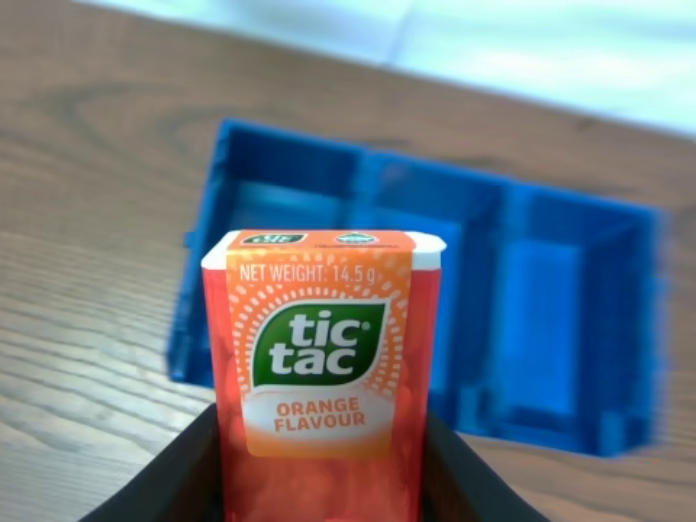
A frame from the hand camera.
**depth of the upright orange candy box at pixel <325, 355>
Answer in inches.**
Approx. 3.0 inches

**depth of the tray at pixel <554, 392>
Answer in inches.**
Approx. 14.7 inches

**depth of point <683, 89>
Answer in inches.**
Approx. 15.5 inches

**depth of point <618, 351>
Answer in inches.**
Approx. 13.0 inches

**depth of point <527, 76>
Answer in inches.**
Approx. 15.9 inches

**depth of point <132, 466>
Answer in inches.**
Approx. 12.3 inches

